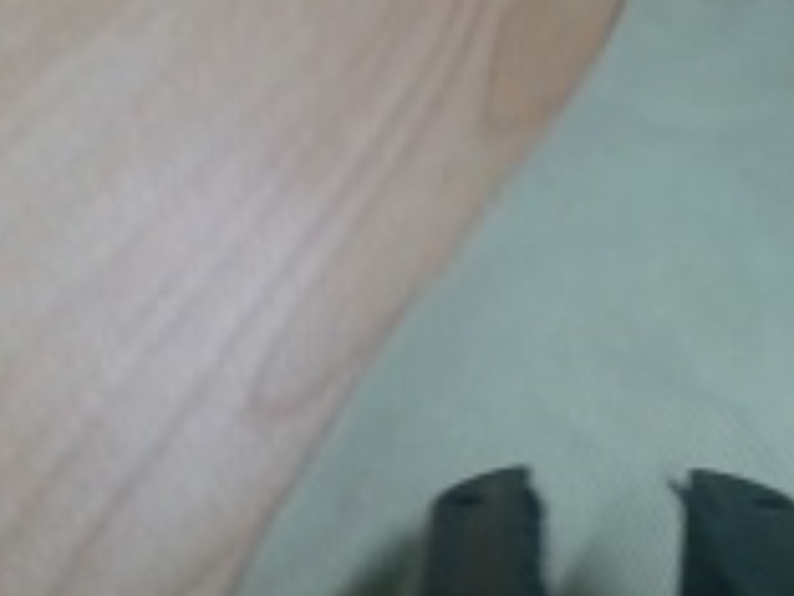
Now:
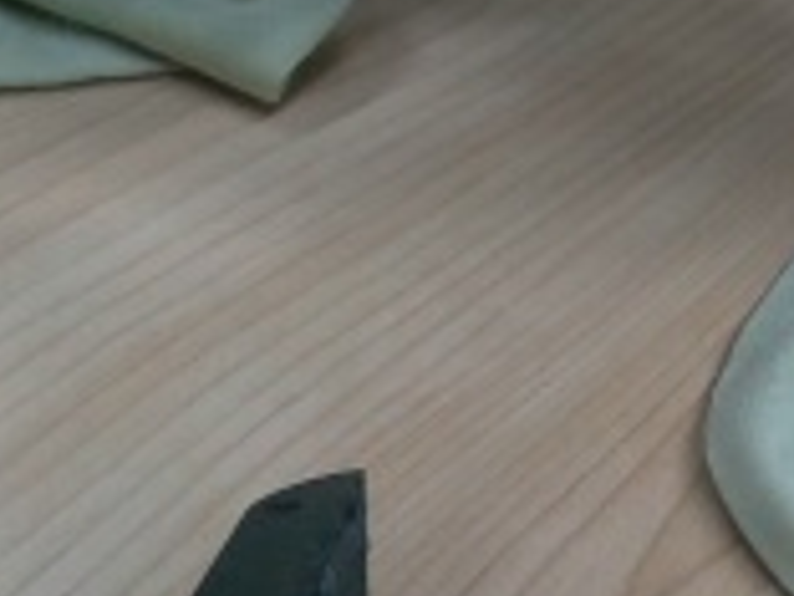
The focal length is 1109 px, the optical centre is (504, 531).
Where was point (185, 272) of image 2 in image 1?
out of view
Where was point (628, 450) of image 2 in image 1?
out of view
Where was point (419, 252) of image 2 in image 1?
out of view
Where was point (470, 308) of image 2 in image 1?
out of view
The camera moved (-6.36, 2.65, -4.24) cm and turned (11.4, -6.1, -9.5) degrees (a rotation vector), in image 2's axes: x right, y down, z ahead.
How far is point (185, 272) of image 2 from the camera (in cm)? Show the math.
Same point in image 1: out of view, so can't triangulate
Depth ≈ 17.5 cm
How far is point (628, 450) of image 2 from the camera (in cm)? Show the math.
Same point in image 1: out of view, so can't triangulate
Depth ≈ 16.9 cm
